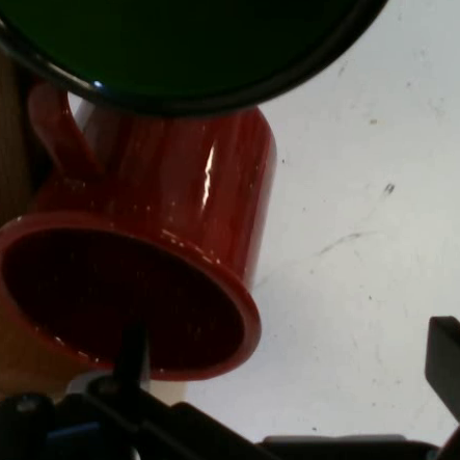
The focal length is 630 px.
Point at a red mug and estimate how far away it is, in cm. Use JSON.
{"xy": [142, 227], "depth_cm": 18.9}
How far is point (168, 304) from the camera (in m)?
0.267
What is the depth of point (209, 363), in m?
0.245
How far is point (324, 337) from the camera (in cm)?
31.6
